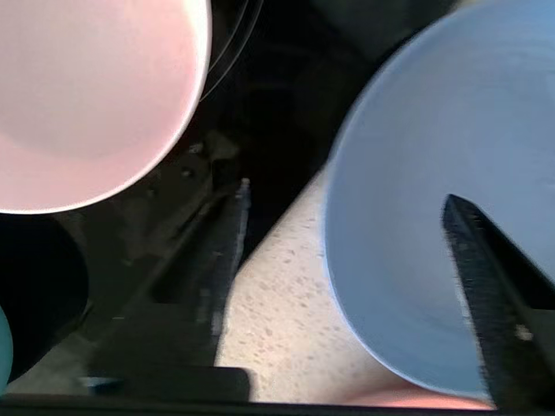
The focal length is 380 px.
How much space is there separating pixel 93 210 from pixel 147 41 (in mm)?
81

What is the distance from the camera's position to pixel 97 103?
166mm

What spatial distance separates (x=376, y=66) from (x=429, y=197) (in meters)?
0.074

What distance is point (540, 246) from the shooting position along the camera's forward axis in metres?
0.206

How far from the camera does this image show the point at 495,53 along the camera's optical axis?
0.178m

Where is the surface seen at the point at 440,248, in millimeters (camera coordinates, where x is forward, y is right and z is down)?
(199, 90, 22)

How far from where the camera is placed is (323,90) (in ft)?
0.594

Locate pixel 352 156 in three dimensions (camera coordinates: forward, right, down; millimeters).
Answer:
(181, 37, -25)

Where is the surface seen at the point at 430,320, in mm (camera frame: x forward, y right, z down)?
(206, 88, 64)

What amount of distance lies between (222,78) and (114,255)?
10.0 cm

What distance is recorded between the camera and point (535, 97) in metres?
0.188

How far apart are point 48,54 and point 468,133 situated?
198 mm

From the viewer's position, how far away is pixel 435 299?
8.05 inches

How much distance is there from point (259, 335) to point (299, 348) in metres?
0.024

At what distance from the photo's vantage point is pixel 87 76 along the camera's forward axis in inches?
6.48

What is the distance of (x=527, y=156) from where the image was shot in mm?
195

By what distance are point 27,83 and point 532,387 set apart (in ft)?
0.649

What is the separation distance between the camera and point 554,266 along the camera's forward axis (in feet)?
0.683
